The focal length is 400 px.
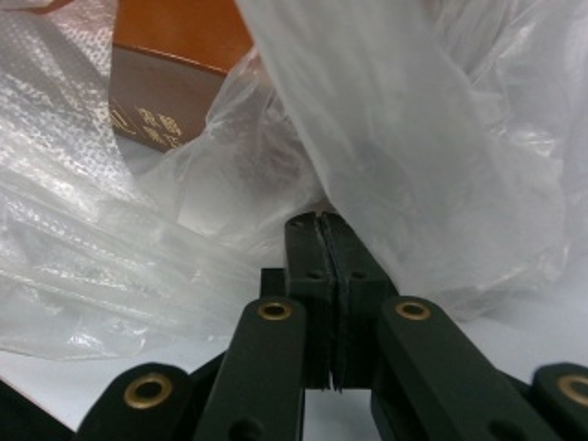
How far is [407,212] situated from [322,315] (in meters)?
0.05

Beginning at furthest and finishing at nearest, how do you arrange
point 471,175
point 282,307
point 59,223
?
point 59,223 > point 471,175 > point 282,307

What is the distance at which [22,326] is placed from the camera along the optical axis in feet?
0.43

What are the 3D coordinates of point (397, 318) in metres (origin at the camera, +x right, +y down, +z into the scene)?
(0.018, 0.017, 0.068)

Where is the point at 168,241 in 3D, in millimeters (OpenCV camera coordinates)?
(-41, 7, 128)

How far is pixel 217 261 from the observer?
12.4 centimetres

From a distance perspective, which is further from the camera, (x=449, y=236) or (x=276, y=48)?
(x=449, y=236)

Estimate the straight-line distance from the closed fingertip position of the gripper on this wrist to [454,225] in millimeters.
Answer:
40

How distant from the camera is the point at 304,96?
0.09 metres

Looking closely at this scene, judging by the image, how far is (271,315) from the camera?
0.07 meters

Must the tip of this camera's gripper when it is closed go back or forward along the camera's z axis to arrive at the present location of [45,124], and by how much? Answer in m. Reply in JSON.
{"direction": "forward", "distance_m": 0.024}

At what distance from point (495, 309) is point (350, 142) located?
8.5cm

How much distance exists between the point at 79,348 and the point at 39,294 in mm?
24

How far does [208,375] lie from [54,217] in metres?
0.10

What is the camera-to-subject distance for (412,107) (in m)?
0.10

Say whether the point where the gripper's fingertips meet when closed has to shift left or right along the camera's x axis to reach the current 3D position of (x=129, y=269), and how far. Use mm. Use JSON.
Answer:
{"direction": "left", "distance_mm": 60}

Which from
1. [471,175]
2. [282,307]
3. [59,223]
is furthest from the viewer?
[59,223]

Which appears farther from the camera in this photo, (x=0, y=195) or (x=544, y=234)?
(x=0, y=195)

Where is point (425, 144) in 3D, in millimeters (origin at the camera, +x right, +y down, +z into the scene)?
(33, -19, 100)

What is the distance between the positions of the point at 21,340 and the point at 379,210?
12.3cm

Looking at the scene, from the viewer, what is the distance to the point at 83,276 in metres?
0.13

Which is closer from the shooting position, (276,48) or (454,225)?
(276,48)

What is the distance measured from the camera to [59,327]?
0.13 m

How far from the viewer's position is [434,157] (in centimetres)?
10.2

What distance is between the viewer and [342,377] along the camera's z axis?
0.08 meters

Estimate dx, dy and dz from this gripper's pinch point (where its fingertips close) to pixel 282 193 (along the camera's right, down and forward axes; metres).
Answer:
(-0.010, -0.014, 0.006)

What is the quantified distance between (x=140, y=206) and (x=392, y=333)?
0.326 feet
